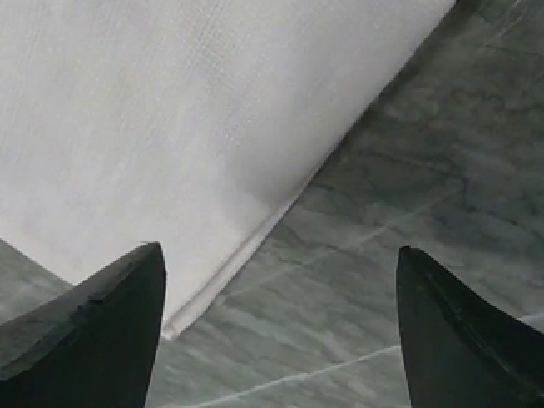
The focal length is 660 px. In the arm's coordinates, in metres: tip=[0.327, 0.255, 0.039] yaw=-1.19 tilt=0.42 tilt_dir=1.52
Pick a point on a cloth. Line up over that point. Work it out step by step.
Cloth: pixel (108, 10)
Going straight down, the gripper lands at: (316, 198)
Gap right in the picture ≈ -0.050 m
Gap up in the picture ≈ 0.045 m
Picture right, in the arm's axes = (cos(yaw), sin(yaw)) = (cos(-1.19), sin(-1.19)) = (0.372, -0.928)
Picture up, in the arm's axes = (-sin(yaw), cos(yaw)) = (0.928, 0.372)
Move = gap right * picture right + gap up * picture up = -0.050 * (0.372, -0.928) + 0.045 * (0.928, 0.372) = (0.023, 0.063) m
Goal = tip + move = (0.327, 0.255) + (0.023, 0.063) = (0.350, 0.318) m
Length of the move = sqrt(0.023^2 + 0.063^2) = 0.067 m
Already lined up (within 0.02 m)? 0.067 >= 0.02, so no
